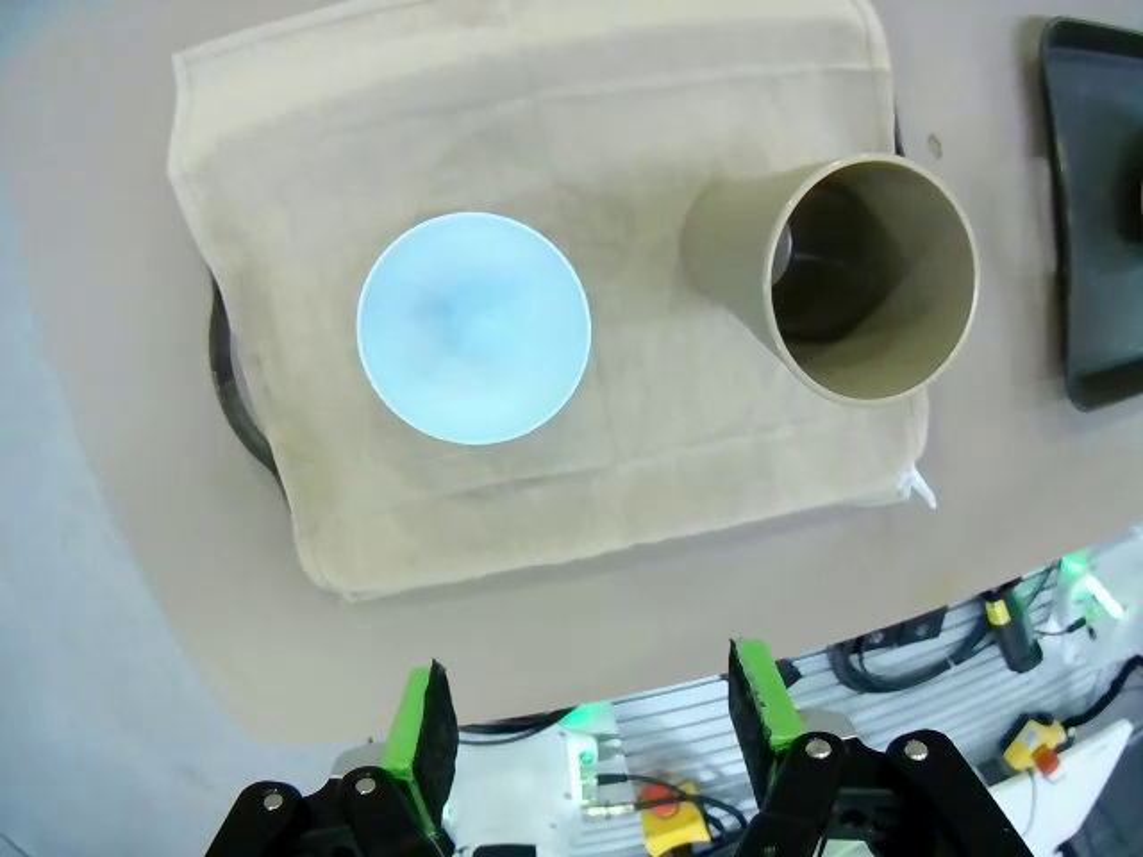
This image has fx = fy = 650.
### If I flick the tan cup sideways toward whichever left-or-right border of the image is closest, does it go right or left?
right

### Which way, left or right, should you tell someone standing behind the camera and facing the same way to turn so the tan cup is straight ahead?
right

